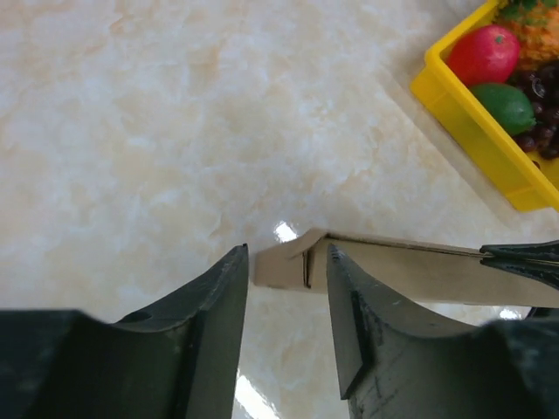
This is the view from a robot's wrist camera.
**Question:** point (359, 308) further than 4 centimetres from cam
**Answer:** Yes.

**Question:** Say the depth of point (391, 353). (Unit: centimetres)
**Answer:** 5.3 centimetres, roughly.

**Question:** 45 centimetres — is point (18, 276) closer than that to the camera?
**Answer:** Yes.

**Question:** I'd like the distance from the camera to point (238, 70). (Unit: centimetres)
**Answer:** Around 36.8 centimetres.

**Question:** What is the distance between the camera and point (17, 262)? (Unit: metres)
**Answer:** 0.263 metres from the camera.

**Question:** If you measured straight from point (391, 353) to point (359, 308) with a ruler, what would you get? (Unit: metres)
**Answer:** I'd say 0.030 metres.

